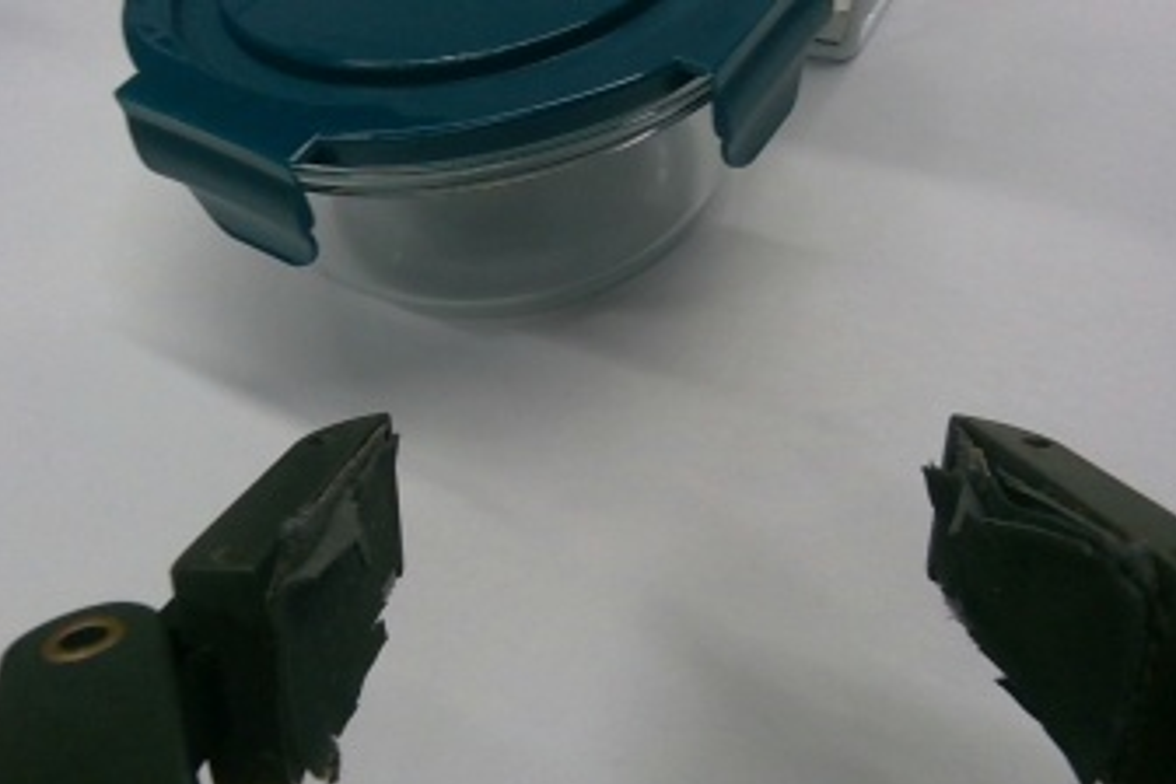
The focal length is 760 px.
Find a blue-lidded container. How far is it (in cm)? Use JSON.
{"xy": [495, 138], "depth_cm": 13.3}
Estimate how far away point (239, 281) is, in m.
0.215
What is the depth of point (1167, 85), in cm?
22.0
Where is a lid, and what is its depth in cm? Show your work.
Position in the image: (288, 92)
Edges: (131, 131), (771, 131)
Apparent size = 771 - 131 = 640 px
Physical size ≈ 13.0 cm
Distance from the camera = focal length × physical size / apparent size = 760 × 13.0 / 640 = 15.4 cm
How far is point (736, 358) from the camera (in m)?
0.182
